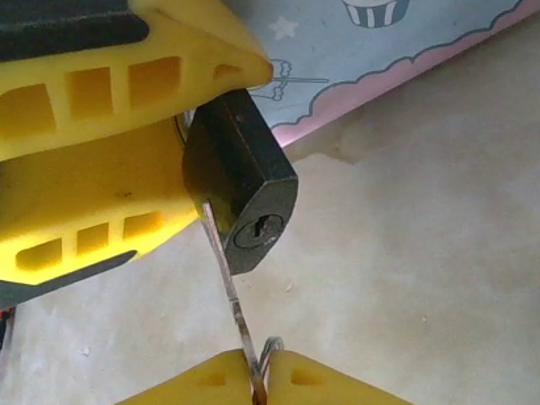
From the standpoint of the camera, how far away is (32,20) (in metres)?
0.069

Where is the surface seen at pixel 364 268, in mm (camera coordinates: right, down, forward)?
(24, 17, 134)

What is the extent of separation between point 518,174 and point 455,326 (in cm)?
3.7

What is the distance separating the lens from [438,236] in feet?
0.406

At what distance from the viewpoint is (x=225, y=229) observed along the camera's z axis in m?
0.099

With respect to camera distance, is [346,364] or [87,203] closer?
[87,203]

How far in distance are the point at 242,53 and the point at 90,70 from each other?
27 millimetres

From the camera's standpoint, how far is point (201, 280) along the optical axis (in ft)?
0.580

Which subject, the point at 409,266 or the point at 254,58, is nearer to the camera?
the point at 254,58

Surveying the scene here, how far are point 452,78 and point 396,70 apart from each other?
0.017 metres

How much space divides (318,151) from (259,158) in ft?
0.243

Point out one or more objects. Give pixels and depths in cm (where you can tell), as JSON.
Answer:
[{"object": "small dark padlock", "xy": [248, 182], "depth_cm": 9.1}, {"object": "thin silvery key", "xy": [231, 291]}]

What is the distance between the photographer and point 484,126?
0.416 feet

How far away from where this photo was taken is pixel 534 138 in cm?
11.7

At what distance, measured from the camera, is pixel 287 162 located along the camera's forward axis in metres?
0.093

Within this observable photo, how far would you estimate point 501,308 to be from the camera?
10.8 cm

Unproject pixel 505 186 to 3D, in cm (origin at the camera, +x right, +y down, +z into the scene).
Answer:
(5.3, -0.4, 11.7)
